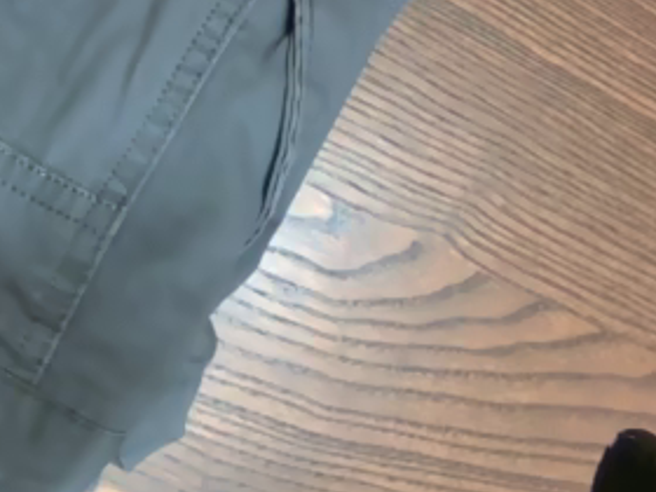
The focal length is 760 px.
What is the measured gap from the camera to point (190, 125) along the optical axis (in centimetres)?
21.9

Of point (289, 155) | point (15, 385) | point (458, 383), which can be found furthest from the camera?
point (458, 383)

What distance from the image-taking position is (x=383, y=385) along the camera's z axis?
0.295 meters

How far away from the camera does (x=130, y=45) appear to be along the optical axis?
21.2cm

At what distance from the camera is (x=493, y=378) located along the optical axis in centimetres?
31.3

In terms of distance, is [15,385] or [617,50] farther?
[617,50]

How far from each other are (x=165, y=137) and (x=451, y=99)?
5.01 inches

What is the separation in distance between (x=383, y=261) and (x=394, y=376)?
1.72 inches

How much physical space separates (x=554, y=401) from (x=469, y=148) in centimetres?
10.9

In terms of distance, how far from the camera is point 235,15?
221mm

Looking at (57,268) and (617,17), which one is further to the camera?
(617,17)

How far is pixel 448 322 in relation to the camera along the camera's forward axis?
0.304 metres

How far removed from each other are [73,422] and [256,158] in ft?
0.306

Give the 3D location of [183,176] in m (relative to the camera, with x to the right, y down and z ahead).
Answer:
(-0.043, -0.020, 0.220)

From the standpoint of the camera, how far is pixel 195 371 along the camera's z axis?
0.848 ft

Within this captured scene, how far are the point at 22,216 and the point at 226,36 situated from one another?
79 mm

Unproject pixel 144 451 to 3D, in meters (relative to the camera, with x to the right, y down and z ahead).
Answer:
(-0.062, 0.068, 0.255)

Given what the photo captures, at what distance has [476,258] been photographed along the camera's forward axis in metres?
0.307

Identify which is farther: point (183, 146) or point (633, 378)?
point (633, 378)

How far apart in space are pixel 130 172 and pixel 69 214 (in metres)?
0.021

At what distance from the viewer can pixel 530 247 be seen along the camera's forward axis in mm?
316

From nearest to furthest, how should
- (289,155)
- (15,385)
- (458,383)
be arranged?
(15,385) < (289,155) < (458,383)

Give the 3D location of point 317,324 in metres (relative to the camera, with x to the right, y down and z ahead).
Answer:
(-0.005, 0.028, 0.283)
